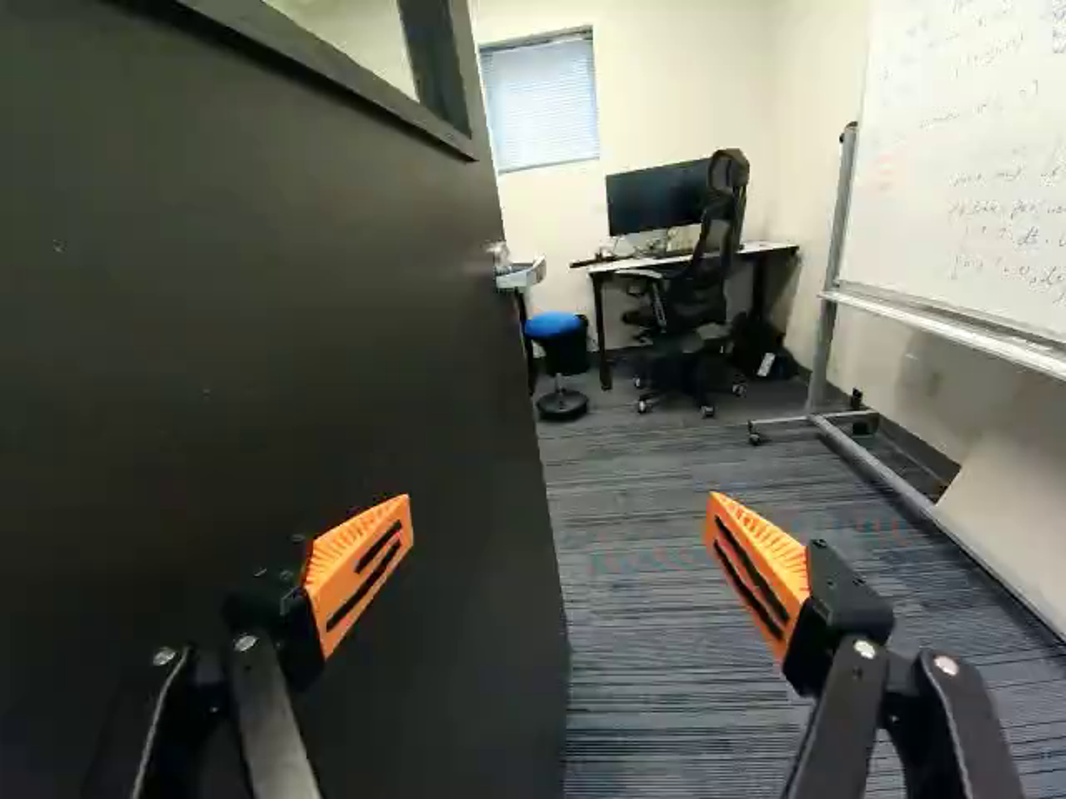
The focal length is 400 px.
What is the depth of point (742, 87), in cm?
241.5
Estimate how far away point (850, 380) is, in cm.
196.7
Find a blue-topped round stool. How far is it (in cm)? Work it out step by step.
Pixel: (560, 332)
Opposite edges: (556, 312), (556, 420)
Apparent size = 420 − 312 = 108 px
Physical size ≈ 62.2 cm
Depth = focal length × physical size / apparent size = 400 × 62.2 / 108 = 230.4 cm
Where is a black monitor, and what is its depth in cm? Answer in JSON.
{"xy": [657, 198], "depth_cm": 247.3}
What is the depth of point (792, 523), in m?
1.396
